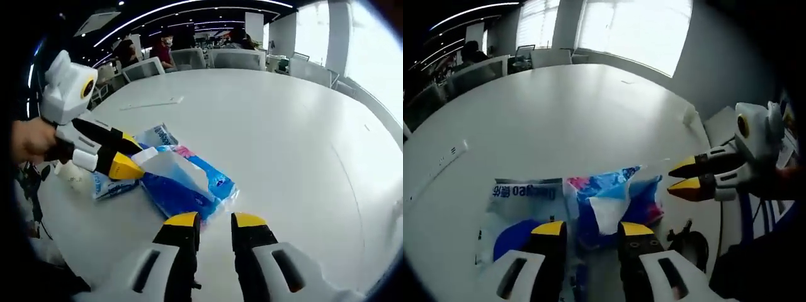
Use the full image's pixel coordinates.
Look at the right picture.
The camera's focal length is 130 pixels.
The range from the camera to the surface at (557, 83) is 47.2 centimetres.
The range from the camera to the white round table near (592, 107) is 35.8 centimetres.
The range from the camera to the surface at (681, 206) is 19.8 centimetres.
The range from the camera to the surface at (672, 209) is 19.1 centimetres.
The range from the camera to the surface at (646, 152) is 27.1 centimetres.
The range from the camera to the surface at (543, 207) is 15.1 centimetres.
